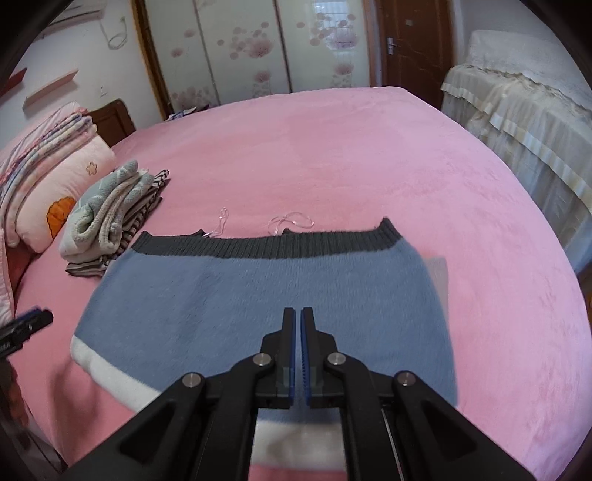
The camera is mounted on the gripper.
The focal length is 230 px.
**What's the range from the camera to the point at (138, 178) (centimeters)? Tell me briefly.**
Looking through the camera, the point at (138, 178) is about 36.8 cm away.

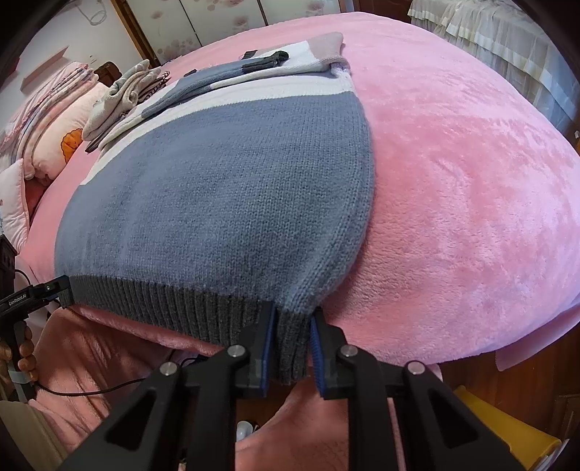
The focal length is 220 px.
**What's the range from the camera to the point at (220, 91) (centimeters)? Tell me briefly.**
Looking through the camera, the point at (220, 91) is about 22.7 cm away.

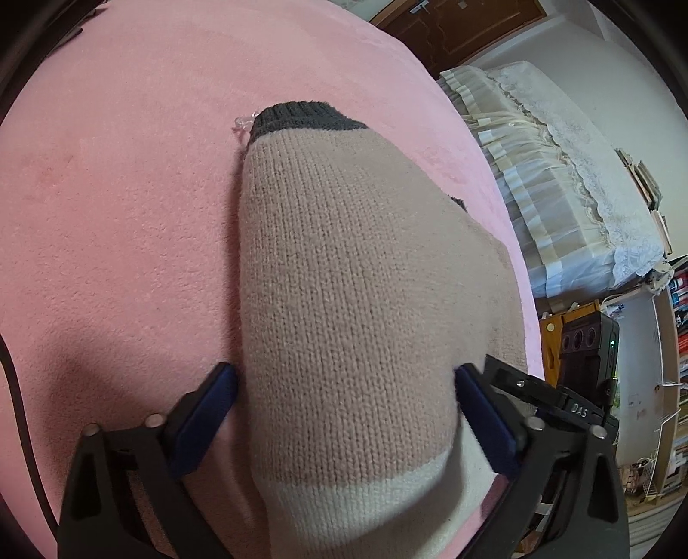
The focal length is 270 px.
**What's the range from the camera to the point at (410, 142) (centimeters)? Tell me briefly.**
Looking through the camera, the point at (410, 142) is about 21.6 cm away.

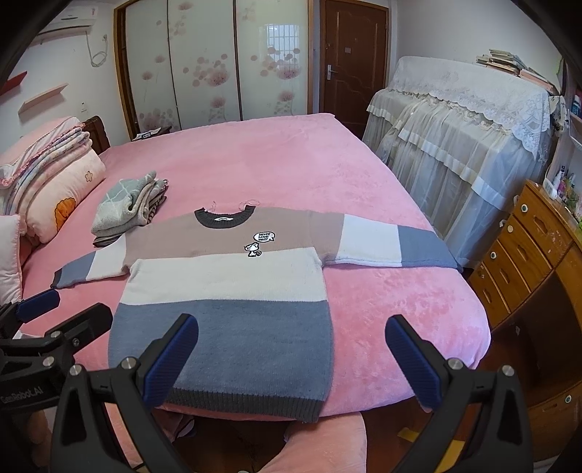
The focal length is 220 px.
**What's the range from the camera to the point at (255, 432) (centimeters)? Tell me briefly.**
Looking through the camera, the point at (255, 432) is about 60.0 cm away.

